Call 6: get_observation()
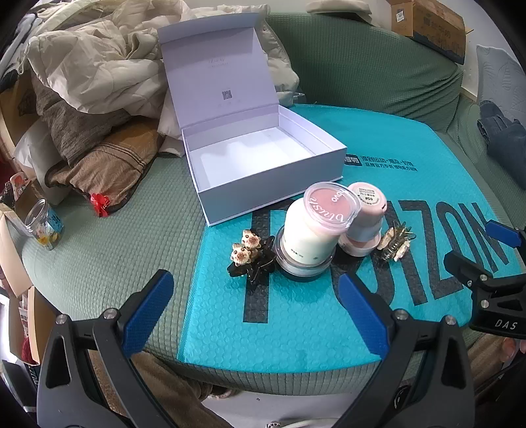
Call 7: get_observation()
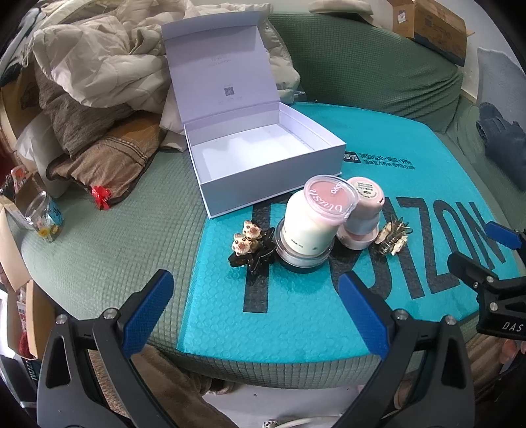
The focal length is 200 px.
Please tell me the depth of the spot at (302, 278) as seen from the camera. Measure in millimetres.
207 millimeters
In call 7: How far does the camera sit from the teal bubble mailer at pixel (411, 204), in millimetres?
267 millimeters
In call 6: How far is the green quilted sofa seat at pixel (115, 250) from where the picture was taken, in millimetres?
246 millimeters
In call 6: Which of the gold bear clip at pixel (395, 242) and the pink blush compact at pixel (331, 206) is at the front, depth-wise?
the pink blush compact
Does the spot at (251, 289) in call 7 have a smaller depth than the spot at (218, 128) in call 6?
yes
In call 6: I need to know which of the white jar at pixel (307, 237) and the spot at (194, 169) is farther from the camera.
the spot at (194, 169)
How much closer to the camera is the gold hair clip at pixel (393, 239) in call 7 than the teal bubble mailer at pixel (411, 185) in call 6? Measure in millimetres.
88 millimeters
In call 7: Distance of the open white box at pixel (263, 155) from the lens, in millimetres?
354 millimeters
